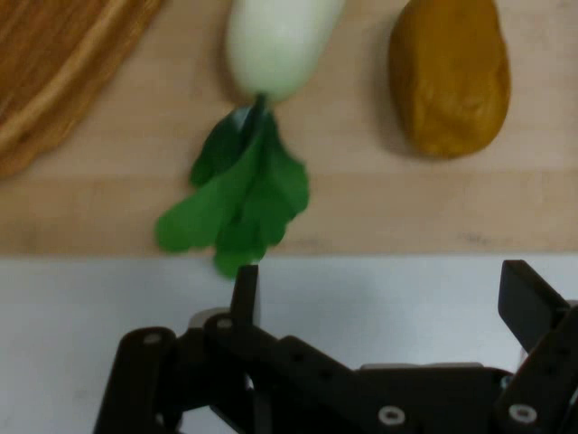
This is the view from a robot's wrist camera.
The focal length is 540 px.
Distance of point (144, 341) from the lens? About 5.0in from the camera.
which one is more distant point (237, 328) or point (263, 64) Point (263, 64), it's more distant.
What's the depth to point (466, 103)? 10.6in from the camera.
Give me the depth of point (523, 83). Approximately 12.6in.
